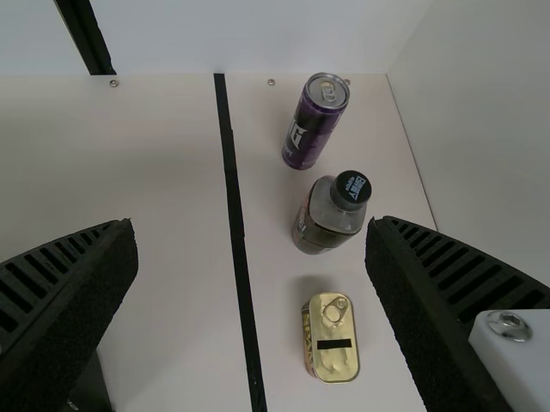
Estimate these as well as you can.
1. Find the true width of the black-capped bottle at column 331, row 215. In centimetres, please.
~6.8 cm
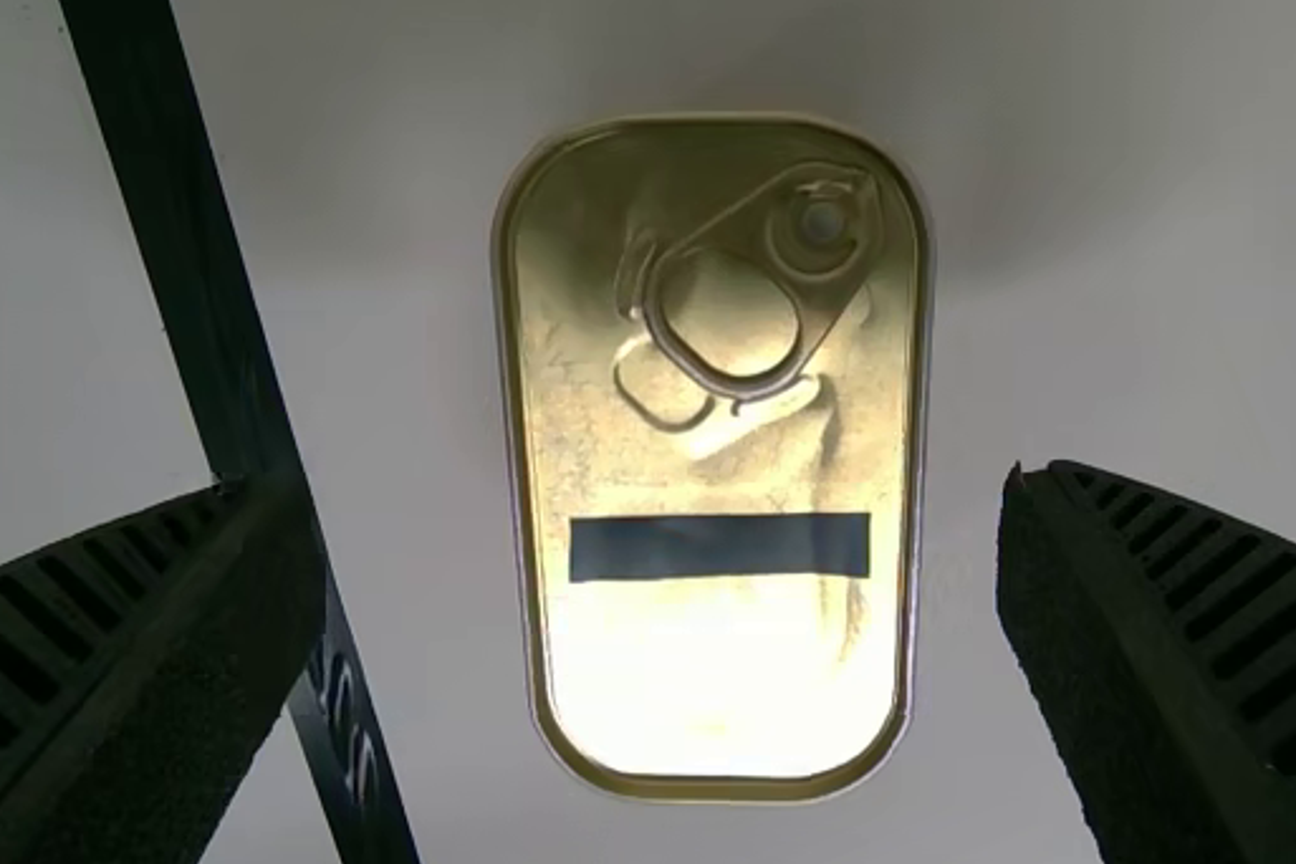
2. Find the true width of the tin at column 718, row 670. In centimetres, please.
~5.8 cm
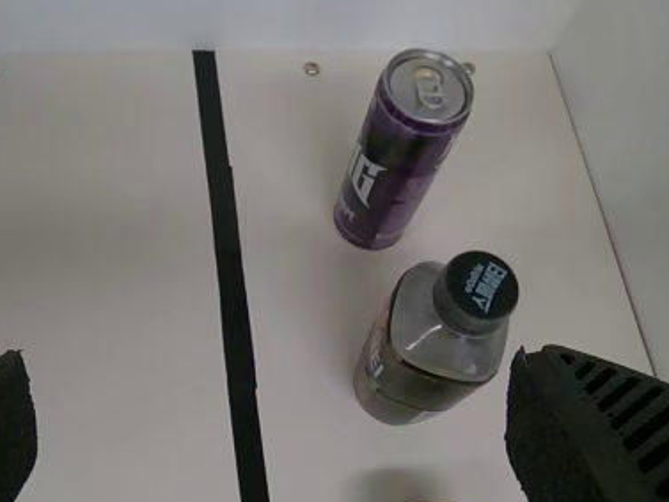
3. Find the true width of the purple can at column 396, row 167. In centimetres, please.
~5.2 cm
